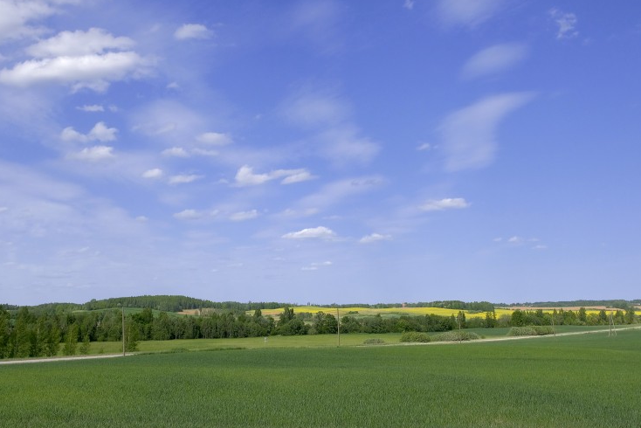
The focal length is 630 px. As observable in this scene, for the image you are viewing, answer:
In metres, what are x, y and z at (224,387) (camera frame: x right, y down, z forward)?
(-4.87, 8.76, 31.16)

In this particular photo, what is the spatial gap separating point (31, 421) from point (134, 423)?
3.72m

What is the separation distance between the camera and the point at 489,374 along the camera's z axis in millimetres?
39226

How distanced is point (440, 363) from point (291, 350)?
27.2 meters

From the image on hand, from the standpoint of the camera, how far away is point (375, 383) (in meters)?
31.8

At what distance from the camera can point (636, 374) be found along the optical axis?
128ft

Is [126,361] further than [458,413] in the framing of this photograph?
Yes

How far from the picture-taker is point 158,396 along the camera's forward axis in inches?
1109

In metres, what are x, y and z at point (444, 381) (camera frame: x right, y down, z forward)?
(6.59, 8.99, 33.63)

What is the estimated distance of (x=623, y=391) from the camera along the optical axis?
30.5 meters

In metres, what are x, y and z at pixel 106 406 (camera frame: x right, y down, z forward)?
(-8.82, 7.97, 25.31)

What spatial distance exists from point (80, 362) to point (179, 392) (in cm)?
3363

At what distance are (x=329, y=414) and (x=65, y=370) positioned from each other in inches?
925

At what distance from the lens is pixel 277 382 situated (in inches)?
1348

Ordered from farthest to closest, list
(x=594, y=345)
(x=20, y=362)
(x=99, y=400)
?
1. (x=594, y=345)
2. (x=20, y=362)
3. (x=99, y=400)

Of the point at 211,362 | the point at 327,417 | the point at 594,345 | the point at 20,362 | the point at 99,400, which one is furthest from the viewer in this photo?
the point at 594,345

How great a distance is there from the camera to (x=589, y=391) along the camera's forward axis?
100 ft

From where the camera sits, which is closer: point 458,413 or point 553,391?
point 458,413

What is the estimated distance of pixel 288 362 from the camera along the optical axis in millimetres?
54013

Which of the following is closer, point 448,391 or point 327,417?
point 327,417

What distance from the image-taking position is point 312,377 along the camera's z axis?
35502 millimetres

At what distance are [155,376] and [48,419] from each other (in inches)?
556

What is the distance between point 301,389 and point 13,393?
13.7m
